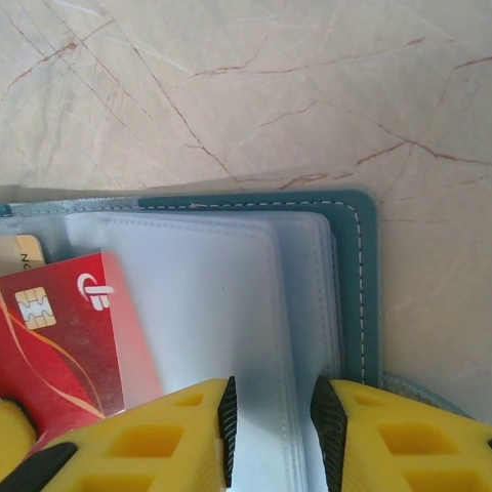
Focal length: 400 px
**Which direction, as seen by the camera, would carry the wallet near (253,286) away from the red card near (37,333) rather than toward it: right or left?
A: left B: right**
B

**Would denying that the wallet near (253,286) is to the left of the red card near (37,333) be a mistake?
A: no B: yes**
A

